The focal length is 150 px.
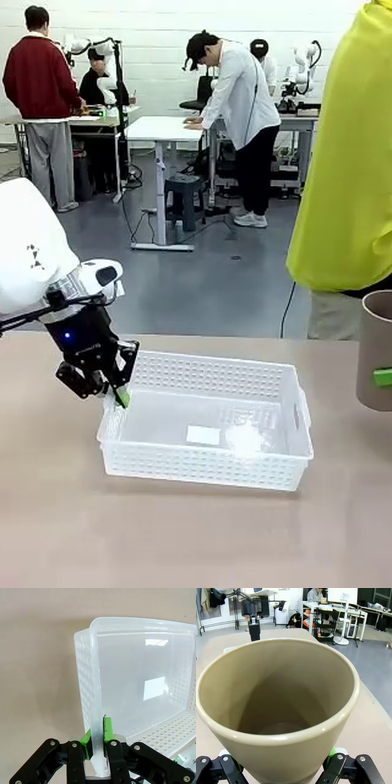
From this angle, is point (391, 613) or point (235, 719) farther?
point (391, 613)

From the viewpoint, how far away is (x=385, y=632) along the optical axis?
4190 millimetres

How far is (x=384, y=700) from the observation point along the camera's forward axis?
5.532ft

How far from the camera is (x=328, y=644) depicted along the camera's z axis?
9.266 ft

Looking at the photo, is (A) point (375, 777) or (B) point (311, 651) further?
(B) point (311, 651)

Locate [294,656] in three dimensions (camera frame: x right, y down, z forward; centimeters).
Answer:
(0.1, -2.5, 12.5)

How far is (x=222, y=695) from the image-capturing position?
10.3 cm

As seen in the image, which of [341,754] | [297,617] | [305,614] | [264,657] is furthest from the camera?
[297,617]

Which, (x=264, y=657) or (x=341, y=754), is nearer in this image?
(x=341, y=754)

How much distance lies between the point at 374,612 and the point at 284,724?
5.037 meters

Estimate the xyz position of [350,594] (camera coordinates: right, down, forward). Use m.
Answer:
(1.114, -1.757, 2.403)

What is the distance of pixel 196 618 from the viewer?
3.030 meters

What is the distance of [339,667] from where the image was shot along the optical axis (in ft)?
0.327

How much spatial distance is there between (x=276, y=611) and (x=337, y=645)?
177.9 cm

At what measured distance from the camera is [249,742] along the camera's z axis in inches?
2.03

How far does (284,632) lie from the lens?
0.827 metres

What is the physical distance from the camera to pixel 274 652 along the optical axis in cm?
12.4

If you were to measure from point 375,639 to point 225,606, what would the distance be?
3887mm

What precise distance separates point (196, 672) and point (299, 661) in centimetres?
52.9

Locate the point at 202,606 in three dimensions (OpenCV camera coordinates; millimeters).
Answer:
(-2156, -1966, 2804)

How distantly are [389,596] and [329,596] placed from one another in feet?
10.333

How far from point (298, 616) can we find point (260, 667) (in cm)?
371.3

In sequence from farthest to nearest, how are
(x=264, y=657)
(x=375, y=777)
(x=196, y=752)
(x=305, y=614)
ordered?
(x=305, y=614) > (x=196, y=752) > (x=264, y=657) > (x=375, y=777)
